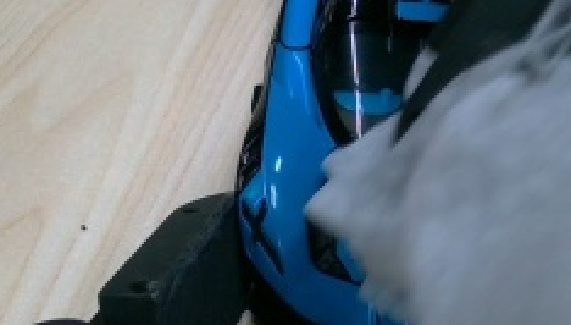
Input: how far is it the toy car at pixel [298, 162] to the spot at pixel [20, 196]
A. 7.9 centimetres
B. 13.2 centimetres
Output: A
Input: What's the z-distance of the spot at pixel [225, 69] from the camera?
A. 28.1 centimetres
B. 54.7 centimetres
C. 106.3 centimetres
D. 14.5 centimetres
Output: D
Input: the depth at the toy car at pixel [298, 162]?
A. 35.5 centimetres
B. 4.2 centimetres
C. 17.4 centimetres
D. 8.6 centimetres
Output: D
